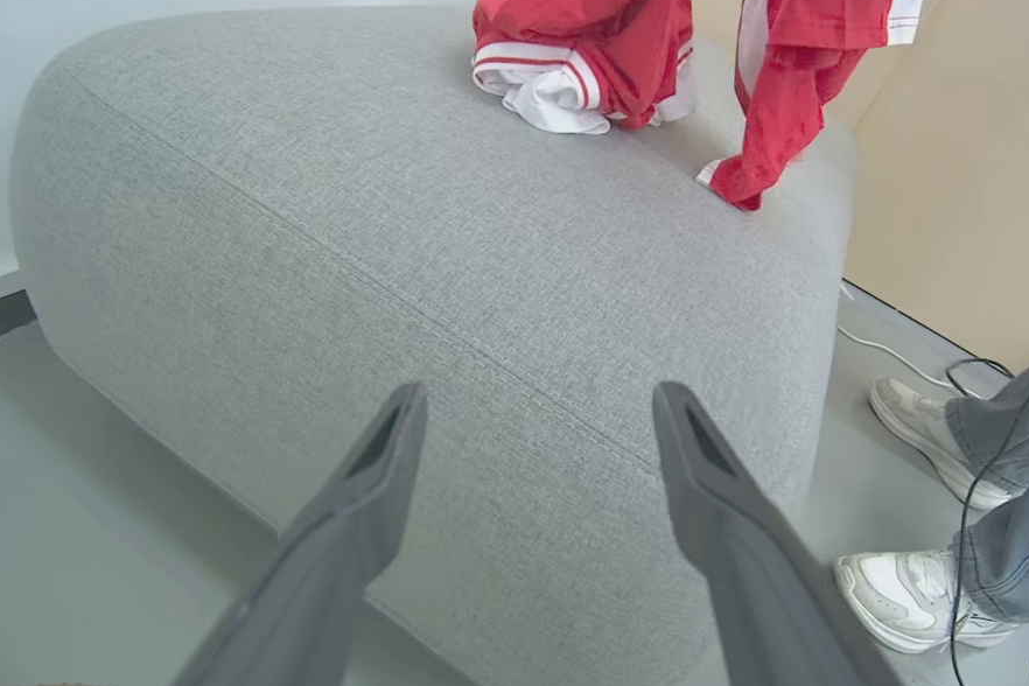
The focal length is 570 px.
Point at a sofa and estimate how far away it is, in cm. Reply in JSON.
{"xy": [376, 229], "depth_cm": 29.9}
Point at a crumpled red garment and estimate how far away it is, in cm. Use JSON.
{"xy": [587, 40], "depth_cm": 38.3}
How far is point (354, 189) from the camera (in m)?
0.306
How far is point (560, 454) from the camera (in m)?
0.281
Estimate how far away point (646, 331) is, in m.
0.310
